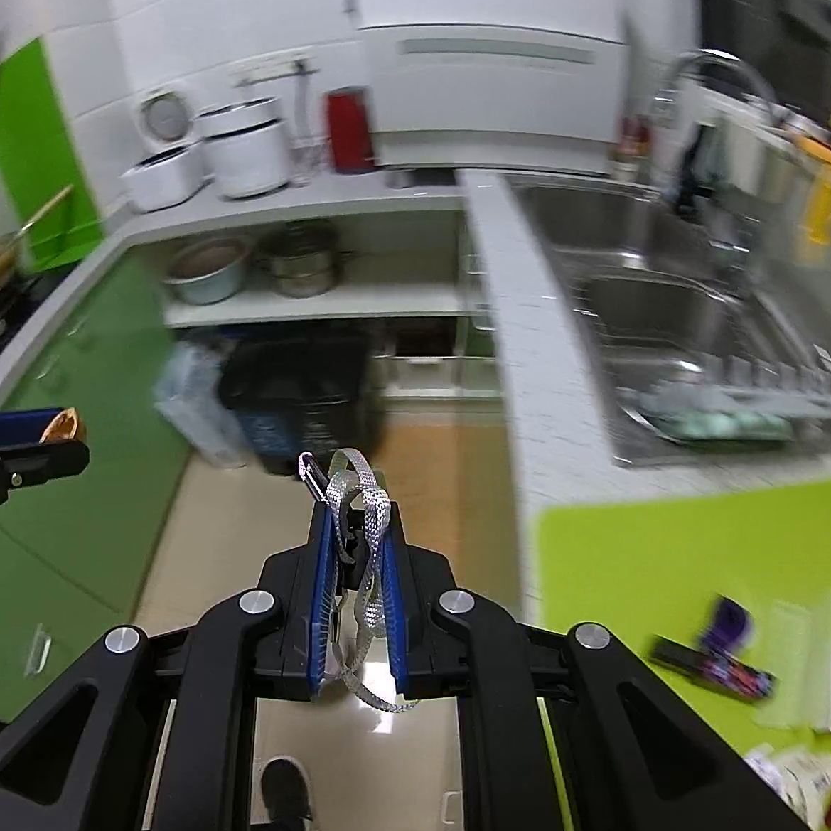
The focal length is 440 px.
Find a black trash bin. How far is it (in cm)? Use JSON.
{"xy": [294, 392], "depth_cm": 110.0}
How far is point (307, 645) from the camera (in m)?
0.066
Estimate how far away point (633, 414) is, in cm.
36.8
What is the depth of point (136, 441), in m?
1.153
